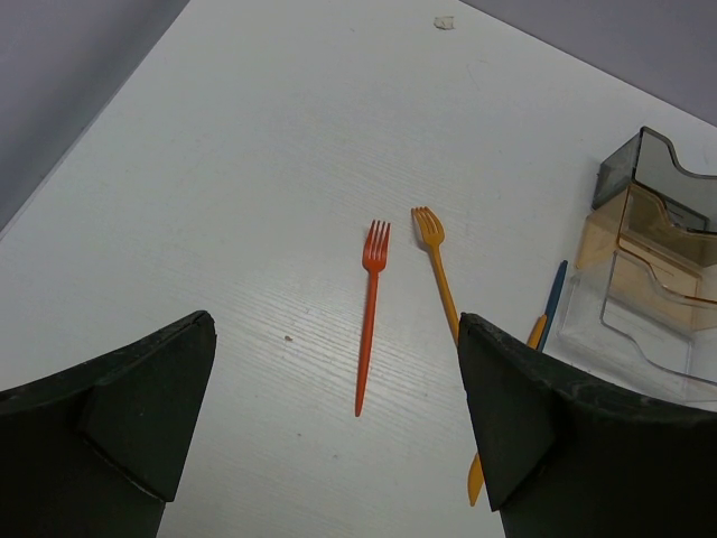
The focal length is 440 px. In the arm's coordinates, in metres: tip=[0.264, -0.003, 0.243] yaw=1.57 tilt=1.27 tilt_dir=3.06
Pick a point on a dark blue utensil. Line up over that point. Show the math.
Dark blue utensil: pixel (555, 296)
Going straight down, the gripper lands at: (279, 394)
Error right in the image ≈ 0.272 m
Error up in the image ≈ 0.101 m
Image right, in the arm's axes = (cos(yaw), sin(yaw)) = (cos(1.57), sin(1.57)) = (0.001, 1.000)
Image up, in the arm's axes = (-sin(yaw), cos(yaw)) = (-1.000, 0.001)
Move = error right · image right + error up · image up = 0.272 · (0.001, 1.000) + 0.101 · (-1.000, 0.001) = (-0.101, 0.272) m
New position = tip + move = (0.264, -0.003) + (-0.101, 0.272) = (0.163, 0.269) m
Distance to move = √((-0.101)² + 0.272²) = 0.290 m
Lined up before the move (within 0.02 m)? 0.290 ≥ 0.02, so no
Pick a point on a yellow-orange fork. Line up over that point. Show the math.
Yellow-orange fork: pixel (439, 275)
Going straight down, the gripper lands at: (279, 394)
Error right in the image ≈ 0.146 m
Error up in the image ≈ 0.114 m
Image right, in the arm's axes = (cos(yaw), sin(yaw)) = (cos(1.57), sin(1.57)) = (0.001, 1.000)
Image up, in the arm's axes = (-sin(yaw), cos(yaw)) = (-1.000, 0.001)
Move = error right · image right + error up · image up = 0.146 · (0.001, 1.000) + 0.114 · (-1.000, 0.001) = (-0.114, 0.146) m
New position = tip + move = (0.264, -0.003) + (-0.114, 0.146) = (0.150, 0.143) m
Distance to move = √((-0.114)² + 0.146²) = 0.185 m
Lined up before the move (within 0.02 m)? 0.185 ≥ 0.02, so no
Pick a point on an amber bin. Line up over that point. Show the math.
Amber bin: pixel (611, 235)
Going straight down, the gripper lands at: (279, 394)
Error right in the image ≈ 0.303 m
Error up in the image ≈ 0.147 m
Image right, in the arm's axes = (cos(yaw), sin(yaw)) = (cos(1.57), sin(1.57)) = (0.001, 1.000)
Image up, in the arm's axes = (-sin(yaw), cos(yaw)) = (-1.000, 0.001)
Move = error right · image right + error up · image up = 0.303 · (0.001, 1.000) + 0.147 · (-1.000, 0.001) = (-0.147, 0.303) m
New position = tip + move = (0.264, -0.003) + (-0.147, 0.303) = (0.117, 0.300) m
Distance to move = √((-0.147)² + 0.303²) = 0.337 m
Lined up before the move (within 0.02 m)? 0.337 ≥ 0.02, so no
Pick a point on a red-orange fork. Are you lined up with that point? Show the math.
Red-orange fork: pixel (369, 325)
Going straight down, the gripper lands at: (279, 394)
Error right in the image ≈ 0.076 m
Error up in the image ≈ 0.061 m
Image right, in the arm's axes = (cos(yaw), sin(yaw)) = (cos(1.57), sin(1.57)) = (0.001, 1.000)
Image up, in the arm's axes = (-sin(yaw), cos(yaw)) = (-1.000, 0.001)
Move = error right · image right + error up · image up = 0.076 · (0.001, 1.000) + 0.061 · (-1.000, 0.001) = (-0.061, 0.076) m
New position = tip + move = (0.264, -0.003) + (-0.061, 0.076) = (0.203, 0.073) m
Distance to move = √((-0.061)² + 0.076²) = 0.097 m
Lined up (within 0.02 m)? 0.097 ≥ 0.02, so no
